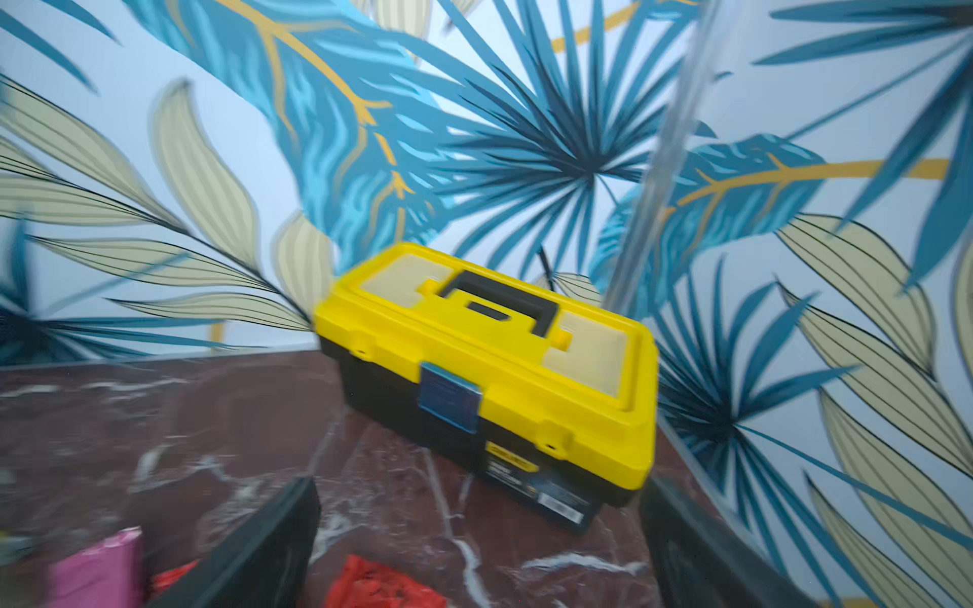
What are the coordinates, in inches, of the red sachet in a camera-centered frame with axes x right, y down, z forward?
(-3.4, 9.2, 11.8)
